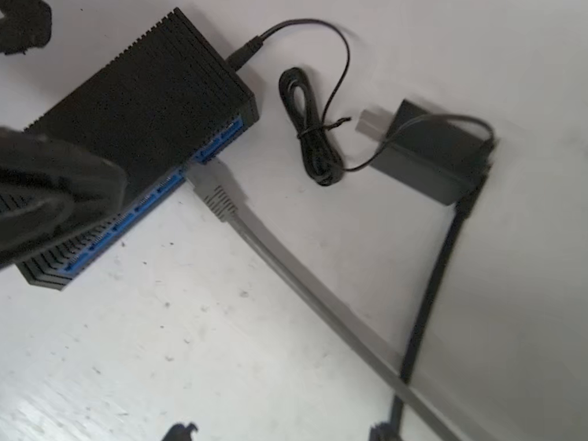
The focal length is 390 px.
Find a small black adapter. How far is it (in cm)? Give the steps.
Pixel: (433, 157)
Edge pixels: (385, 133), (483, 179)
Size in pixels = √((483 − 385)² + (179 − 133)²) = 108 px
True size ≈ 5.1 cm
Distance from the camera = focal length × true size / size in pixels = 390 × 5.1 / 108 = 18.4 cm
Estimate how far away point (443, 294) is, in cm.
20.8
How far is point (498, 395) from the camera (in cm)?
19.8
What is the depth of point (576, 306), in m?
0.207
